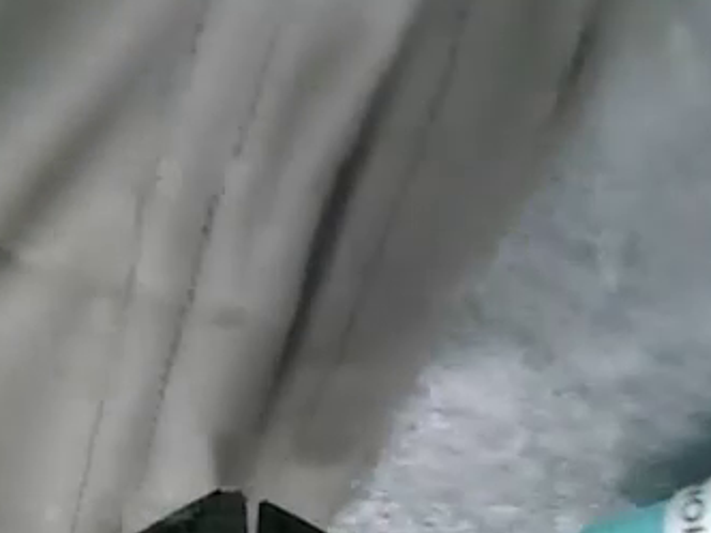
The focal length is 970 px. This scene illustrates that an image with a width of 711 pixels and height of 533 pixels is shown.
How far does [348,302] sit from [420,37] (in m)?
0.041

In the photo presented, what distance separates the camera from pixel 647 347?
142 millimetres

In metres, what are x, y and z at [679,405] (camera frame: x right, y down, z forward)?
(0.048, 0.021, 0.147)

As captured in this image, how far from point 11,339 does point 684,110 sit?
0.103 metres

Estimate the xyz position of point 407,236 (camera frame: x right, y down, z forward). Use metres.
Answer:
(0.007, -0.004, 0.134)

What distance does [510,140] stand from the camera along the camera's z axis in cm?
12.5

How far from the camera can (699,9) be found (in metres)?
0.114

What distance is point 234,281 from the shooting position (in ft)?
0.459

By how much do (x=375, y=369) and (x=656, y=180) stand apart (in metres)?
0.049

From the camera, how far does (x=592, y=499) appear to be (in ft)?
0.527

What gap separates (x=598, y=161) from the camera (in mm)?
125

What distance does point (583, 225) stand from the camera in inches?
5.16

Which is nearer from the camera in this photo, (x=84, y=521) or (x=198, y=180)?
(x=198, y=180)

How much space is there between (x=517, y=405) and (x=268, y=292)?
4.3cm

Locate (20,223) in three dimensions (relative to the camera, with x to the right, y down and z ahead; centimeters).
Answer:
(-4.9, -0.6, 14.0)

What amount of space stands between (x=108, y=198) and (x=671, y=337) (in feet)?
0.268

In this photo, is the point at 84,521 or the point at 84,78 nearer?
the point at 84,78

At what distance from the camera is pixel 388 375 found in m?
0.149

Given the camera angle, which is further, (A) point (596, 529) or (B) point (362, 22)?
(A) point (596, 529)

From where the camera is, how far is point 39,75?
0.127 metres
